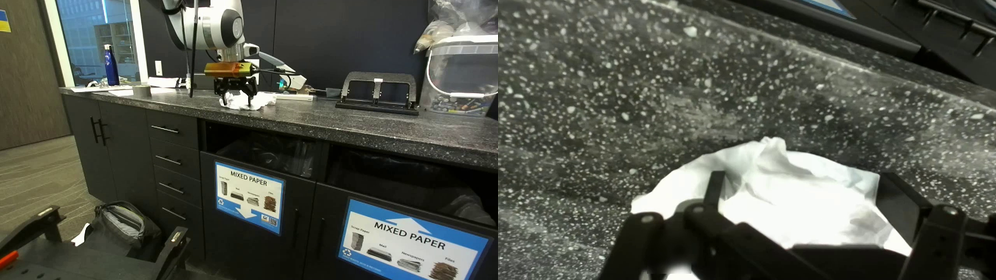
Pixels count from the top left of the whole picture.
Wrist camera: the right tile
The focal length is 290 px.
Between pixel (853, 47) and pixel (949, 164), the greater distance from the camera belongs to pixel (949, 164).
The Euclidean distance from pixel (591, 138) to the paper at (794, 206) measures 12.0 centimetres.
The camera is separated from the paper at (794, 206) by 15.9 centimetres.
The z-distance from the camera to pixel (839, 215) is 16.2 centimetres.
